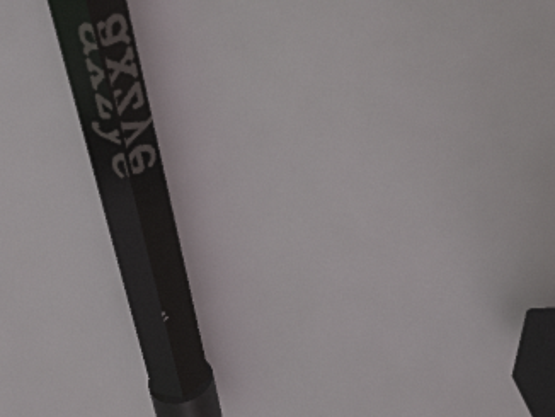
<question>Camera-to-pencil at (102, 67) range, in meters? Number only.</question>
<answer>0.083</answer>
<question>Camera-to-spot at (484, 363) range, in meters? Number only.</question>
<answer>0.104</answer>
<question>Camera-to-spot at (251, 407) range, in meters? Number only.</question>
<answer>0.123</answer>
